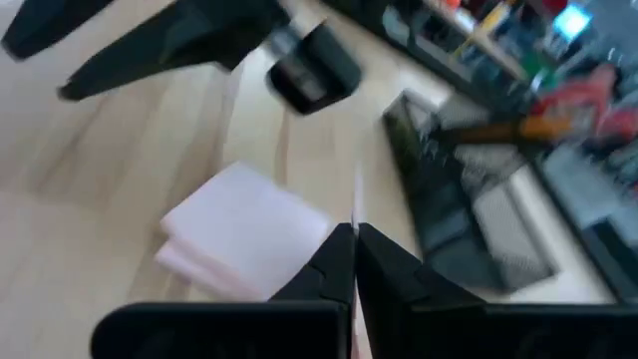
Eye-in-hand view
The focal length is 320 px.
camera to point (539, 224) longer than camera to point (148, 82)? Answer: yes
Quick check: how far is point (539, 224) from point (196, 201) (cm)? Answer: 48.0
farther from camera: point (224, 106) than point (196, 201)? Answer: yes
